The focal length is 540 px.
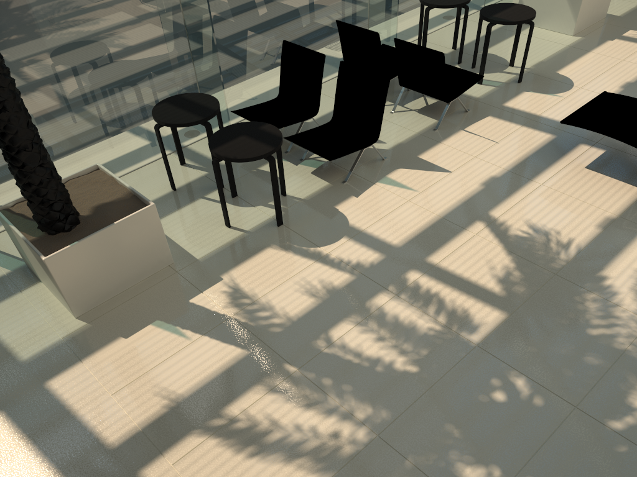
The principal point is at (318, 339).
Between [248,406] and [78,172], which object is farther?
[78,172]

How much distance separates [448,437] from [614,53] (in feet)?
22.9

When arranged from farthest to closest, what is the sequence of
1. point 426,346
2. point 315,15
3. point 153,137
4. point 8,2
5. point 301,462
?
1. point 315,15
2. point 153,137
3. point 8,2
4. point 426,346
5. point 301,462

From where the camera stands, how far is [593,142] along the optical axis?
6.08 meters

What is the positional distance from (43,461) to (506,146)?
5563 millimetres

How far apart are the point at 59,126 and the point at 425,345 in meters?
4.17

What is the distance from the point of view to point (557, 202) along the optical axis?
5.36 m

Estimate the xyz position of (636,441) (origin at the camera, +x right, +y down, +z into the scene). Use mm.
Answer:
(2093, 676, 3567)

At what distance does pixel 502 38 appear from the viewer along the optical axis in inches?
323

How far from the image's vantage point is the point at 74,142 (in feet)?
18.2

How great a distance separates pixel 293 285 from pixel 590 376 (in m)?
2.45

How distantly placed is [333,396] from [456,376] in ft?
3.04

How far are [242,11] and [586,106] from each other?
3.89m

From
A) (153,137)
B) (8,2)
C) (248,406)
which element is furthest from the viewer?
(153,137)

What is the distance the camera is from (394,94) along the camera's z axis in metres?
7.12

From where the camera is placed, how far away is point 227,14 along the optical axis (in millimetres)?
5973

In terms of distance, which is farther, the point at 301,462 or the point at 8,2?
the point at 8,2

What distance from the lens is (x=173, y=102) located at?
554 cm

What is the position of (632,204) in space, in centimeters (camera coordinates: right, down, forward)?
(307, -132, 530)

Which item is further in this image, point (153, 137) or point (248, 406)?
point (153, 137)

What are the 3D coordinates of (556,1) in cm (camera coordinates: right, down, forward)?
(352, -500, 802)

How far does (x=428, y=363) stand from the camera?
4.10 meters

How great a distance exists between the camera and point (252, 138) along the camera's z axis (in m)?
4.96
